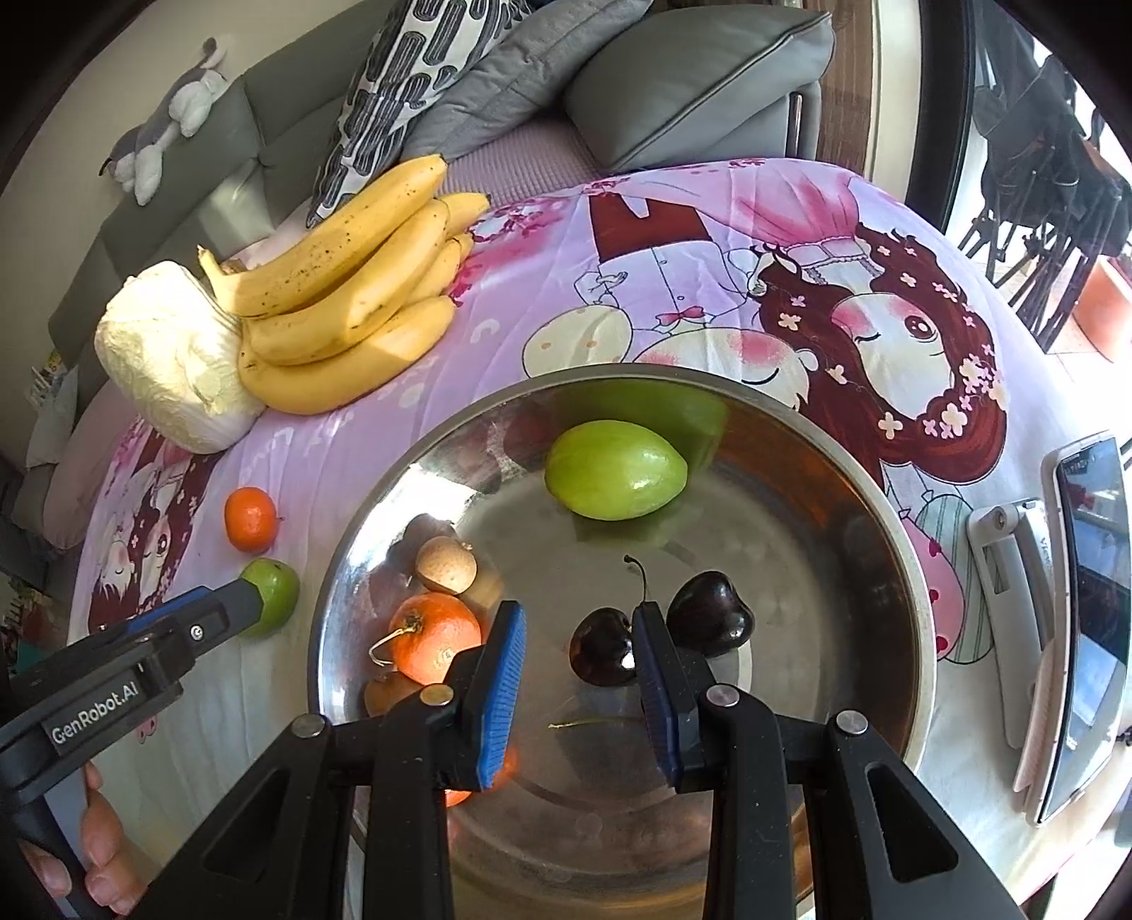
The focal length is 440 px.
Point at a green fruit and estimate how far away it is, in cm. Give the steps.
Position in the image: (610, 470)
Opposite edges: (545, 470), (687, 470)
Apparent size = 687 − 545 = 142 px
Physical size ≈ 5.5 cm
Depth = focal length × physical size ÷ apparent size = 440 × 5.5 ÷ 142 = 17.0 cm
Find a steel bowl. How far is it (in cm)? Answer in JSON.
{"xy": [587, 829], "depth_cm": 12.8}
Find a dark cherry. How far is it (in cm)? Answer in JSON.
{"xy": [709, 618], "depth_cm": 13.3}
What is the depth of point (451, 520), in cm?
19.0
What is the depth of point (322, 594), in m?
0.160
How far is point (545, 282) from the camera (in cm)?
25.9
